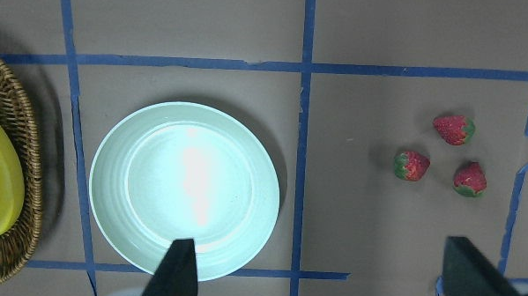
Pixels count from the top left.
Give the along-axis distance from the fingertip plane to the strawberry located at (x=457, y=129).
It's 25.7 centimetres.

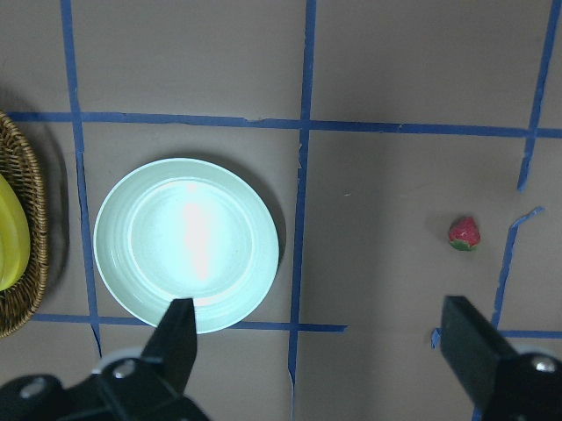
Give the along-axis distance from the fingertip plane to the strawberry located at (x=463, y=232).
It's 27.4 centimetres.

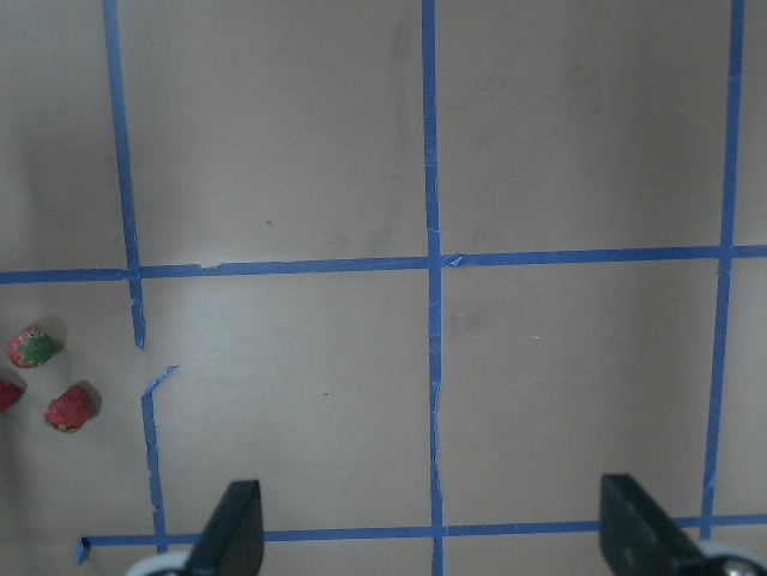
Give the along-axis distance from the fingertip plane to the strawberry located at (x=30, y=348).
It's 27.0 centimetres.

